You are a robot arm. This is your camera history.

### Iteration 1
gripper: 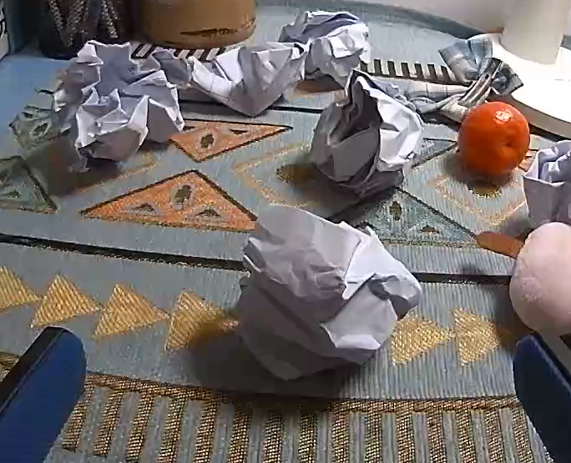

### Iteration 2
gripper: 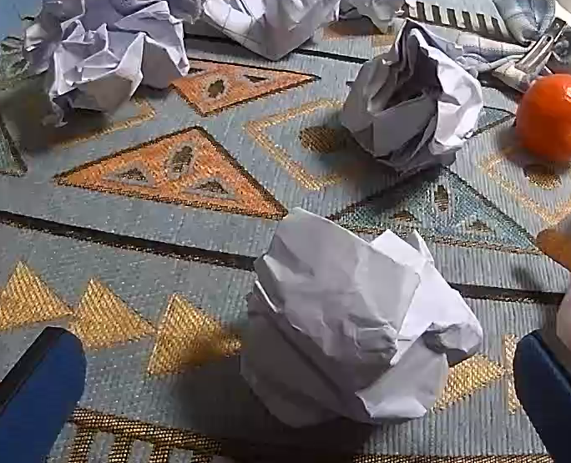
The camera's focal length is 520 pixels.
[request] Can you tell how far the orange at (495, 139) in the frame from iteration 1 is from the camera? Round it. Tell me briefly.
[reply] 0.24 m, roughly.
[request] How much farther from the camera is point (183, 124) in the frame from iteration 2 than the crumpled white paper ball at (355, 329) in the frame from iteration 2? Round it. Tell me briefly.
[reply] Around 0.10 m deeper.
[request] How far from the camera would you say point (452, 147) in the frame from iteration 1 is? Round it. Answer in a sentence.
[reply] Point (452, 147) in the frame from iteration 1 sits about 0.28 m away.
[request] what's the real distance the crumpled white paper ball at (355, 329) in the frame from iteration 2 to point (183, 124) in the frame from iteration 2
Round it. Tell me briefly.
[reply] Straight line: 0.13 m.
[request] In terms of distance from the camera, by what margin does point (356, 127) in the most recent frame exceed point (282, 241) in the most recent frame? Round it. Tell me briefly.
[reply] 0.08 m farther.
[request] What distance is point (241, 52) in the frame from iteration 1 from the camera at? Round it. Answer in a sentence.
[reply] It's roughly 0.30 m from the lens.
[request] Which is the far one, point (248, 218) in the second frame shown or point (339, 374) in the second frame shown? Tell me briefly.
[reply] Point (248, 218) in the second frame shown, I'd say.
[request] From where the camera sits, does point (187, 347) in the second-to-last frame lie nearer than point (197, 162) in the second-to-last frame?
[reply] Yes.
